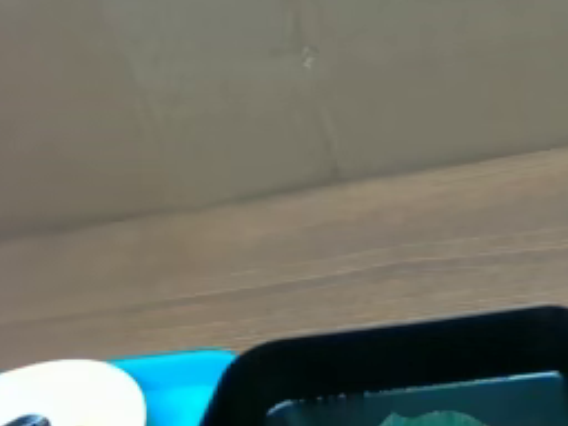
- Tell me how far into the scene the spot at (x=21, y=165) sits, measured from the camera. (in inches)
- 29.0in, roughly.
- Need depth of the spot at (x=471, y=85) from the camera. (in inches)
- Somewhere near 23.1in.
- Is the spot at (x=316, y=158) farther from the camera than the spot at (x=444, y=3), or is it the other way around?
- I'd go with the spot at (x=316, y=158).
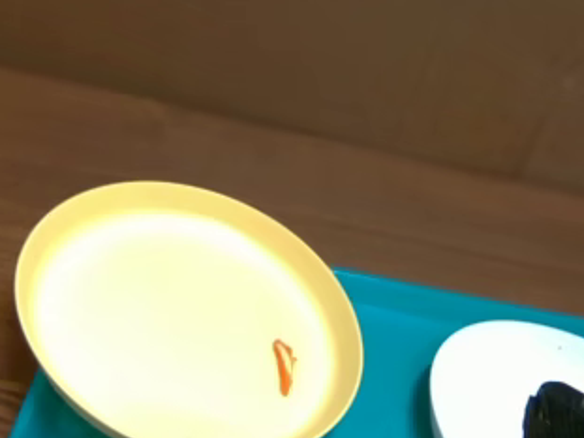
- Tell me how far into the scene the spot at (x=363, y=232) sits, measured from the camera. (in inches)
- 19.4in, roughly.
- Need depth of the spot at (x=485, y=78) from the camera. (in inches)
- Somewhere near 24.0in.
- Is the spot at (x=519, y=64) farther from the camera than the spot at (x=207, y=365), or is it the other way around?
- I'd go with the spot at (x=519, y=64).
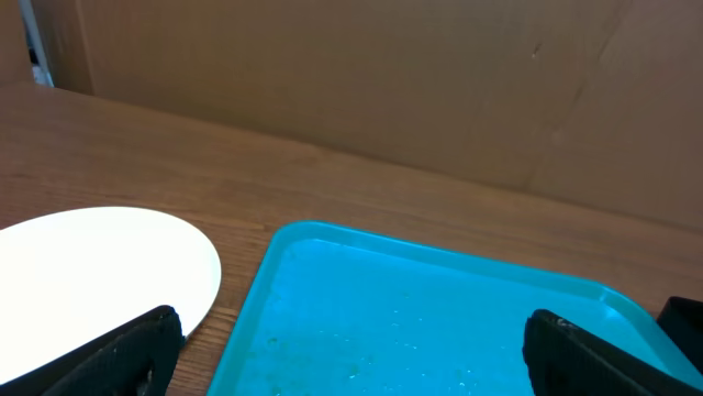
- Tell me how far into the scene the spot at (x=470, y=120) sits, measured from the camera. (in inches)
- 23.0in, roughly.
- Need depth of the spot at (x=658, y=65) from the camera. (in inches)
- Somewhere near 20.7in.
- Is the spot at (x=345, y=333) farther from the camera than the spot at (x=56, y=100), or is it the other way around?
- I'd go with the spot at (x=56, y=100).
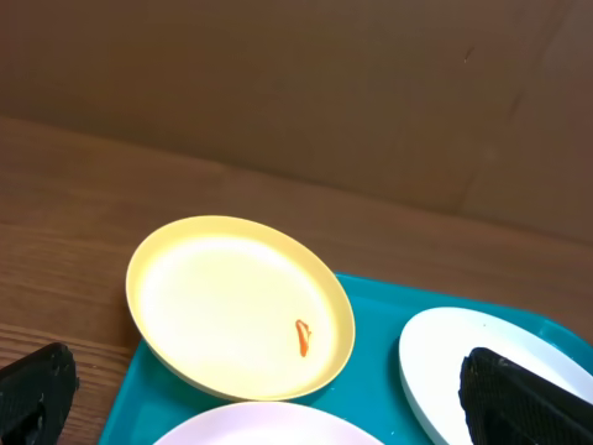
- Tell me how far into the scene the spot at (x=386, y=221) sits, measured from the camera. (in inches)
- 22.7in, roughly.
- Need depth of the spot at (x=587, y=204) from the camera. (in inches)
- Somewhere near 26.3in.
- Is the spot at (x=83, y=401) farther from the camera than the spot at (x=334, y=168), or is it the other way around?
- I'd go with the spot at (x=334, y=168).
